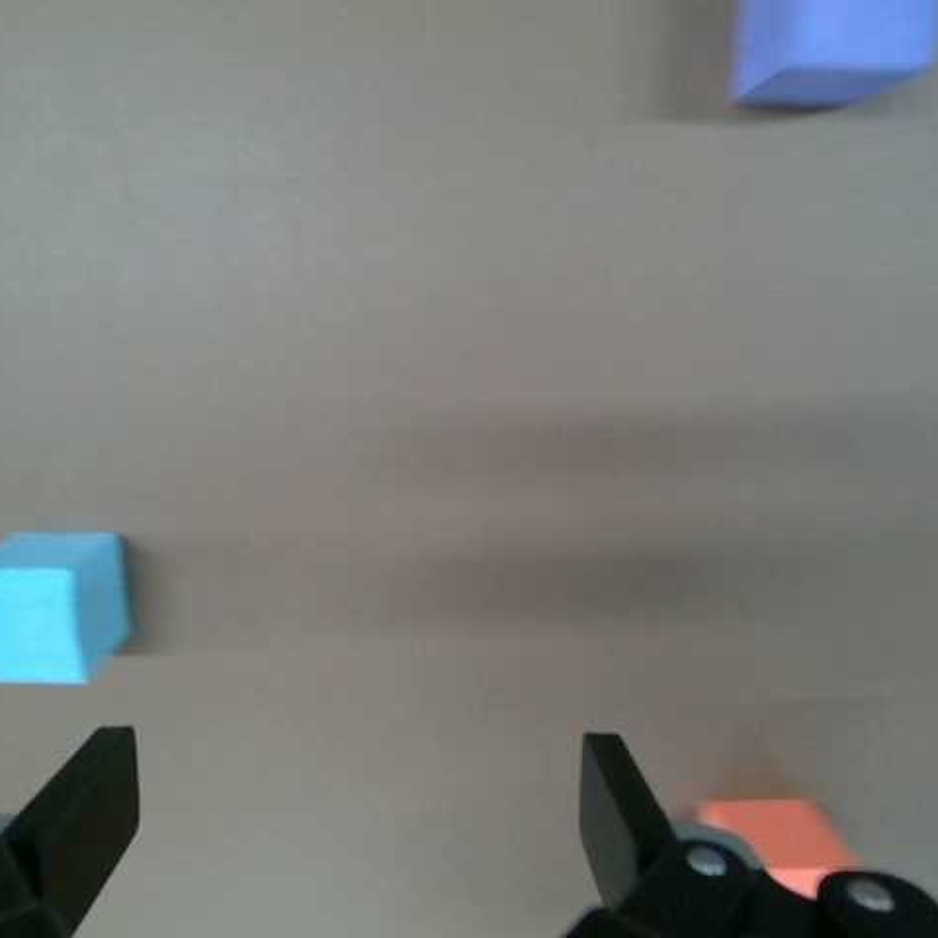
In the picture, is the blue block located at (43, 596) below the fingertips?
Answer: No.
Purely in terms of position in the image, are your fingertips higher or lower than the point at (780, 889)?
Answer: Higher.
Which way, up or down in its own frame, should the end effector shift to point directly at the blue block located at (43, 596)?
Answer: Down.
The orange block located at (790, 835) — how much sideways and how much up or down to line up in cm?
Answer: Right: 22.5 cm / down: 17.5 cm.
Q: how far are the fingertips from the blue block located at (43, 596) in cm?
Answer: 26.2 cm.
